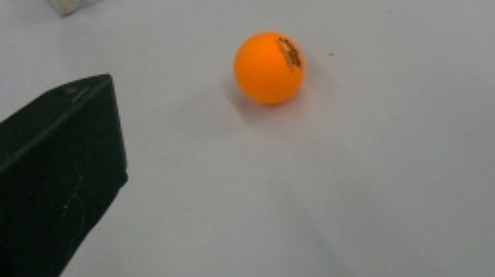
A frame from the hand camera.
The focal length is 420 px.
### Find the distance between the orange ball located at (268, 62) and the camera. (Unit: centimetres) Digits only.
22.0

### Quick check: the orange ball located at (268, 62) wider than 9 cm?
No

